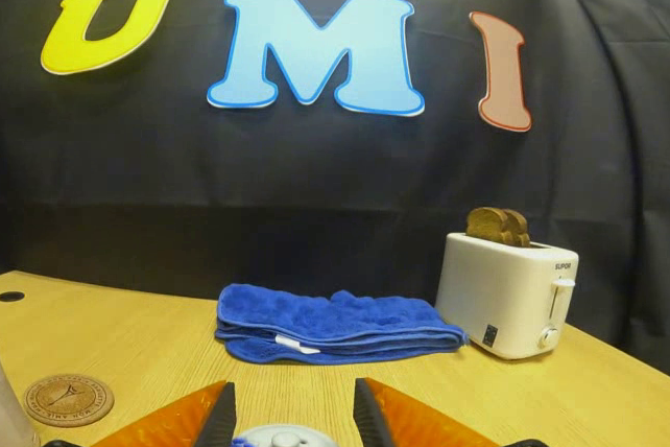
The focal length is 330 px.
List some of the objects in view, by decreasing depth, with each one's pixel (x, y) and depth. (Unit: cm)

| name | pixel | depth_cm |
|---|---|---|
| blue towel | [257, 324] | 40.4 |
| white toaster | [510, 302] | 34.4 |
| round wooden coaster | [67, 400] | 21.2 |

